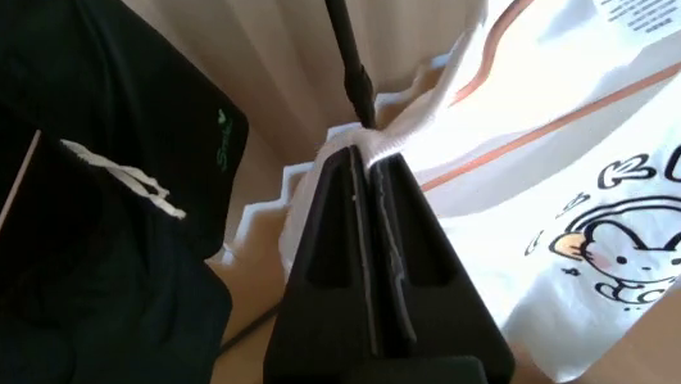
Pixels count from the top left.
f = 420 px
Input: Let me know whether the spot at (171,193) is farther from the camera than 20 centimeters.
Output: yes
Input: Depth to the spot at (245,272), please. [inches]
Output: roughly 51.7 inches
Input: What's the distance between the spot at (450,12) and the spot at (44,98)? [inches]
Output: roughly 48.3 inches
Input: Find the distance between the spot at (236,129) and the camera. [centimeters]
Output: roughly 69.2 centimeters
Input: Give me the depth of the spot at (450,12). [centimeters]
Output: roughly 130.1 centimeters
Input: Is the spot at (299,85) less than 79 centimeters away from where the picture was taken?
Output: no
